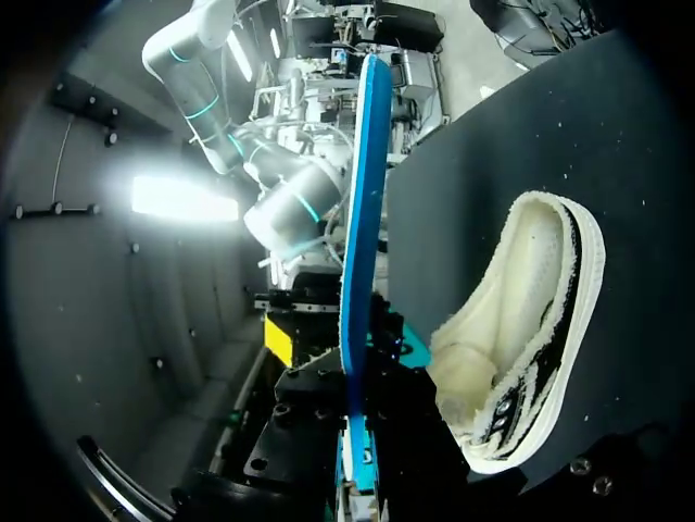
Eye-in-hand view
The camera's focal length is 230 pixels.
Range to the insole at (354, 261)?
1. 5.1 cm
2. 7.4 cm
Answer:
2
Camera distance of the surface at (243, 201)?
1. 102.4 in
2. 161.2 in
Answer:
2
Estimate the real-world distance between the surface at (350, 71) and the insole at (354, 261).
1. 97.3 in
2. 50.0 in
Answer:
1
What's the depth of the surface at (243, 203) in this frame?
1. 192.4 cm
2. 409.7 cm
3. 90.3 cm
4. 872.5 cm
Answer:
2
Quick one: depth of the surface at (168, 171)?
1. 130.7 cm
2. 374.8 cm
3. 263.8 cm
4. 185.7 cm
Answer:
4
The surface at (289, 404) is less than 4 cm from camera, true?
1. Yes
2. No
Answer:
2
